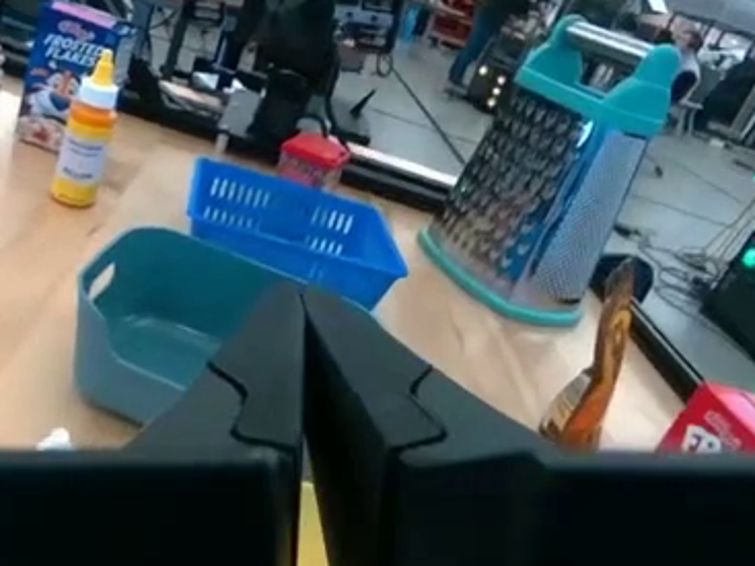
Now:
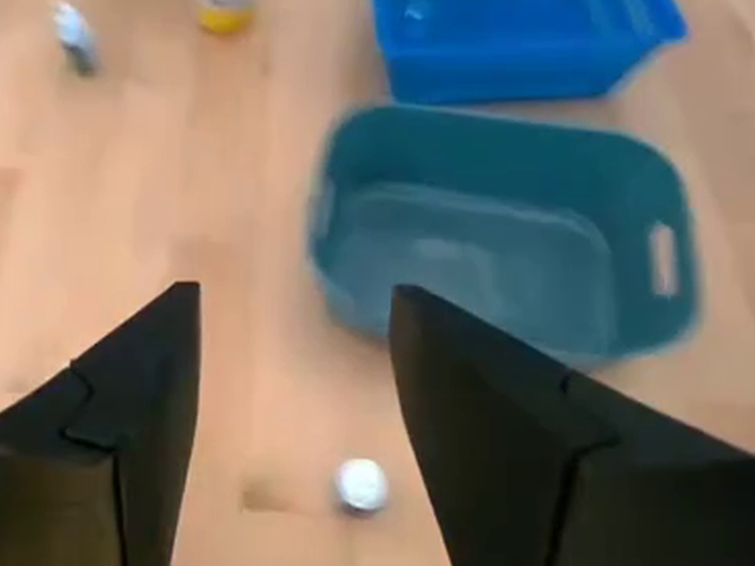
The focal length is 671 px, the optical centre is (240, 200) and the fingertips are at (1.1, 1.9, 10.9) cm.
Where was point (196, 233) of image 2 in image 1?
out of view
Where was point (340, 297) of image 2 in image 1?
[99, 335]
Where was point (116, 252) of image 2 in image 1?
out of view
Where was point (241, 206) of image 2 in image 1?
[27, 297]
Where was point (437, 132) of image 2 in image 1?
[212, 266]
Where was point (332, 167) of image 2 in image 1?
[116, 255]
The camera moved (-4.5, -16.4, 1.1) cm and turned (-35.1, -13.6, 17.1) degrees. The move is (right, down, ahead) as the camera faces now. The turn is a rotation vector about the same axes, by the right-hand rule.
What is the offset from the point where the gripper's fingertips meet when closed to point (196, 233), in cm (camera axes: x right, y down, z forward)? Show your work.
In image 1: out of view, so can't triangulate
Depth by eye ~ 35.8 cm
Right of the camera = (x - centre x) * depth / focal length = (196 - 240) * 35.8 / 671 = -2.3 cm
Down from the camera = (y - centre y) * depth / focal length = (233 - 200) * 35.8 / 671 = 1.8 cm
From the fingertips = (right, down, depth) - fingertips = (-2.3, 1.8, 35.8) - (1.1, 1.9, 10.9) = (-3.4, -0.1, 24.9) cm
Between the fingers? no
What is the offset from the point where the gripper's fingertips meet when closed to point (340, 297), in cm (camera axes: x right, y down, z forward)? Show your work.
In image 1: (99, 335)
Lens distortion: small
Corrected for the turn = (99, 335) rotated by (35.1, 13.6, -17.1) degrees = (242, -75)
Shift in y = -75 - 297 = -372 px
Pixels from centre = -75 - 200 = -275 px
Depth = (focal length * move down - pixels from centre * move ahead) / shift = (671 * (-16.4) - (-275) * 1.1) / (-372) = (-11004.4 - (-302.5)) / (-372) = -10701.9 / (-372) = 28.8 cm
Right of the camera = (x - centre x) * depth / focal length = (340 - 240) * 28.8 / 671 = 4.3 cm
Down from the camera = (y - centre y) * depth / focal length = (297 - 200) * 28.8 / 671 = 4.2 cm
From the fingertips = (right, down, depth) - fingertips = (4.3, 4.2, 28.8) - (1.1, 1.9, 10.9) = (3.2, 2.3, 17.9) cm
Between the fingers? no
